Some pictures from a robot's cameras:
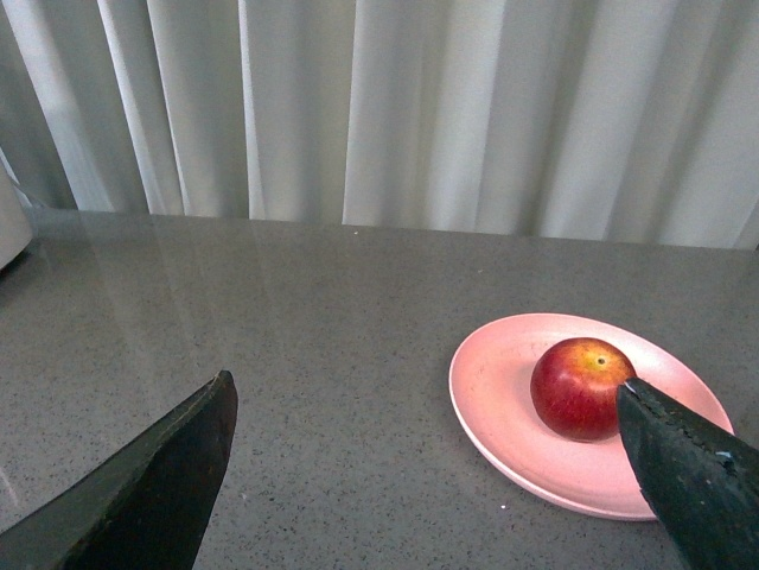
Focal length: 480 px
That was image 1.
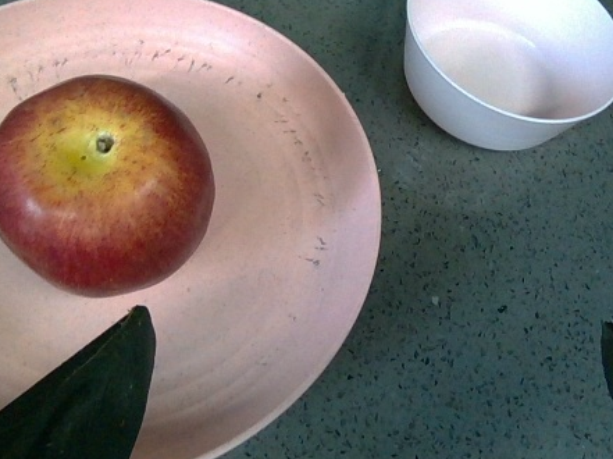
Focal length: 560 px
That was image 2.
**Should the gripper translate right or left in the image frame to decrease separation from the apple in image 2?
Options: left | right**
left

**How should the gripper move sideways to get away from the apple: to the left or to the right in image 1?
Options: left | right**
left

